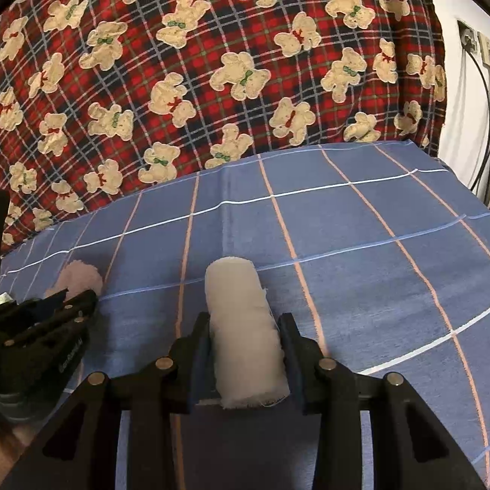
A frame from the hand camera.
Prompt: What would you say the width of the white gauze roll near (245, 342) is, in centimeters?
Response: 3.2 centimeters.

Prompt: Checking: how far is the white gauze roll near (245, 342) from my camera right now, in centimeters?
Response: 9.8 centimeters.

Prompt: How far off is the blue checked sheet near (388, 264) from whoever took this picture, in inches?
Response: 5.8 inches.

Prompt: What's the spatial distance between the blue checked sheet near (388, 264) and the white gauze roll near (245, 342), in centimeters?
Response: 12.2 centimeters.

